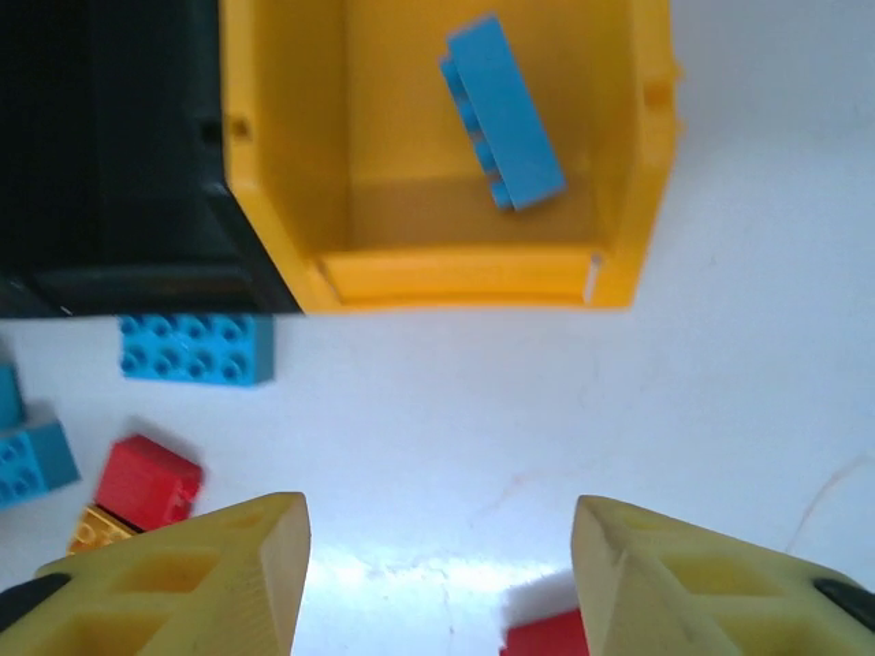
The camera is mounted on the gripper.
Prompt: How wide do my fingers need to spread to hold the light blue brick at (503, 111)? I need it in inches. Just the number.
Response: 1.0

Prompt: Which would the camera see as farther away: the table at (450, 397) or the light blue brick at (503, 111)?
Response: table

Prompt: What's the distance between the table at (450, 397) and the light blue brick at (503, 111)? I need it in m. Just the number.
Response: 0.115

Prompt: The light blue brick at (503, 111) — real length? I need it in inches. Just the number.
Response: 2.6

